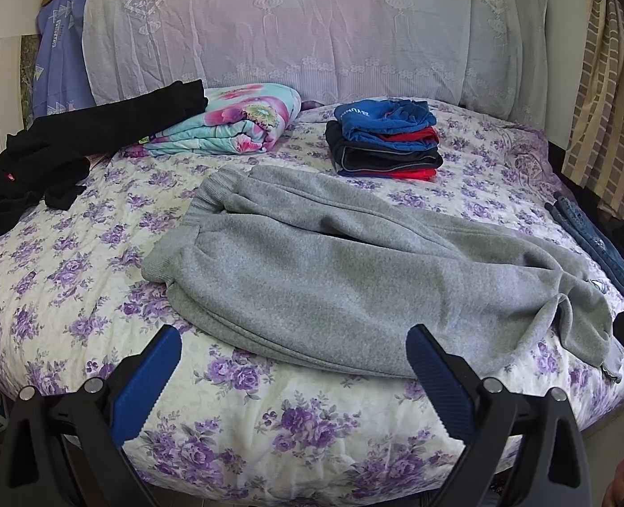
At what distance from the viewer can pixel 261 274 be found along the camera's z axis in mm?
257

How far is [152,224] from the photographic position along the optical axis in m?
0.346

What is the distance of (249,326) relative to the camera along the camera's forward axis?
0.199 metres

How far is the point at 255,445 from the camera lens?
162 millimetres

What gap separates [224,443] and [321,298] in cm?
14.2

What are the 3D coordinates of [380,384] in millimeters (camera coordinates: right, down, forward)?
(57, 106, 200)

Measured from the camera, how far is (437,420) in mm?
172

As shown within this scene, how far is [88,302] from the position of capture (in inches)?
8.43

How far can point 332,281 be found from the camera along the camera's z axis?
27.1 centimetres

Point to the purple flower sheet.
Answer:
(52, 279)

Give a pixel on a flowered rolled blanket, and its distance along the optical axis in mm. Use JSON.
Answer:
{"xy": [230, 127], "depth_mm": 563}

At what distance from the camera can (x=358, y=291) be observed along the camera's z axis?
0.262 meters

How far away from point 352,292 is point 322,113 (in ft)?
2.476

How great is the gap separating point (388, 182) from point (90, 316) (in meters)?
0.537

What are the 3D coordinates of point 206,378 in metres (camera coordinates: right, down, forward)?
(-0.080, 0.097, 0.186)

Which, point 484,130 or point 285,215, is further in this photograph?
point 484,130

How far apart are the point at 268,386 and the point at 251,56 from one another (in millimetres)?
992

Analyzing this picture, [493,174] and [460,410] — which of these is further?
[493,174]

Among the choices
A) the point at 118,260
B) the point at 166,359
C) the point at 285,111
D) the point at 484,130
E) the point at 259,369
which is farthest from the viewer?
the point at 484,130
